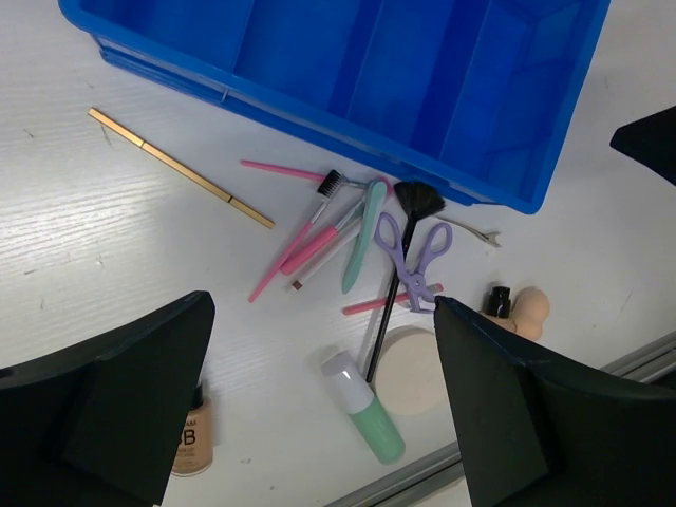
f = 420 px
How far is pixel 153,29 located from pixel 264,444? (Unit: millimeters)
349 mm

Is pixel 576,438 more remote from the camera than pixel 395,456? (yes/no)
no

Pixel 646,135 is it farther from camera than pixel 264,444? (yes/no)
no

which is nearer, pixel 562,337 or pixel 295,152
pixel 295,152

